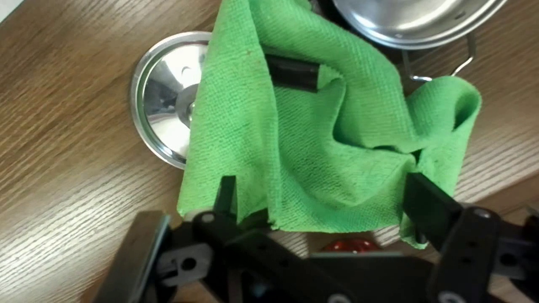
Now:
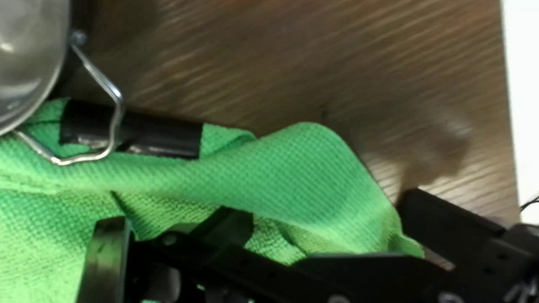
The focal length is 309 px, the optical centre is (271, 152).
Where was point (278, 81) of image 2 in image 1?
out of view
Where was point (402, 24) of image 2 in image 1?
out of view
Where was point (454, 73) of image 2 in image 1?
out of view
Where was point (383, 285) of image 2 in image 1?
on the gripper
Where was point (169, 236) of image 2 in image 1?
on the gripper
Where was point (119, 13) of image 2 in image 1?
out of view
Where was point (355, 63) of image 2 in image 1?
out of view
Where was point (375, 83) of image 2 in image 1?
out of view
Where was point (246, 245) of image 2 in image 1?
on the gripper
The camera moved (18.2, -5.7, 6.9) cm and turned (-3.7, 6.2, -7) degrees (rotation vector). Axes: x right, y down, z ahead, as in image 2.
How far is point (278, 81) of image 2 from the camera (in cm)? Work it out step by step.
In image 1: out of view, so can't triangulate
Depth by eye: about 13.0 cm
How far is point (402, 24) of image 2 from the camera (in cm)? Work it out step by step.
In image 1: out of view, so can't triangulate
Depth by eye: about 12.2 cm
